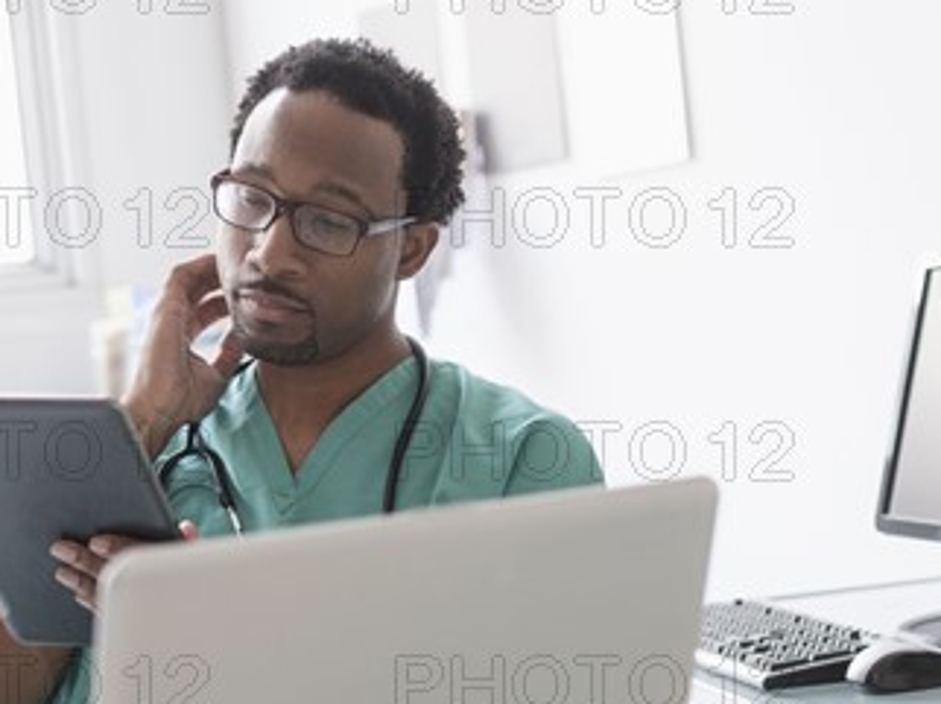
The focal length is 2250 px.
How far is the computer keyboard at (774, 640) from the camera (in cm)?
188.4
